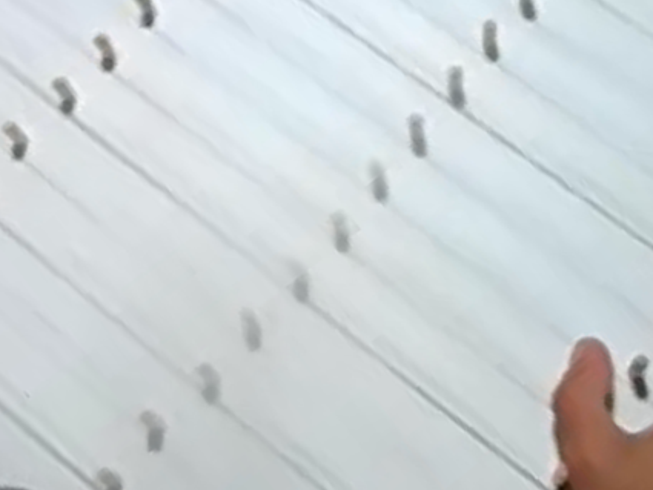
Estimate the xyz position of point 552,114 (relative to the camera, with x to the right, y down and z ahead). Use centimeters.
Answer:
(9.4, -5.4, 50.0)

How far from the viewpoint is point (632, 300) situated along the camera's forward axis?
474 mm

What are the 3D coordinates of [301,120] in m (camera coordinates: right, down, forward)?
(-0.010, -0.052, 0.513)

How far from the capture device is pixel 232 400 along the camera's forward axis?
1.564 feet

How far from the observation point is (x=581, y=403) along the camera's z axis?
17.28 inches

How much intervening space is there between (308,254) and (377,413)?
70 millimetres

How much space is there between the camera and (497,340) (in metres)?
0.478

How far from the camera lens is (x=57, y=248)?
20.13 inches

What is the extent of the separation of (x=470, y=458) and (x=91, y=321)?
162mm

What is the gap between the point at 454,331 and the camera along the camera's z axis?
0.481 metres

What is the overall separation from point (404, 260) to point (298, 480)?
3.78 inches

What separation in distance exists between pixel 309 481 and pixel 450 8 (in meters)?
0.206

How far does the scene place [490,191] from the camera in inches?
19.48

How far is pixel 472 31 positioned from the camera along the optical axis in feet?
1.683

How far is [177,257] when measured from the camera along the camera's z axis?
504 mm

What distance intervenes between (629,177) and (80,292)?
228mm

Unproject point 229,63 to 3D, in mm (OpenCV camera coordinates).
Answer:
(-40, -77, 524)
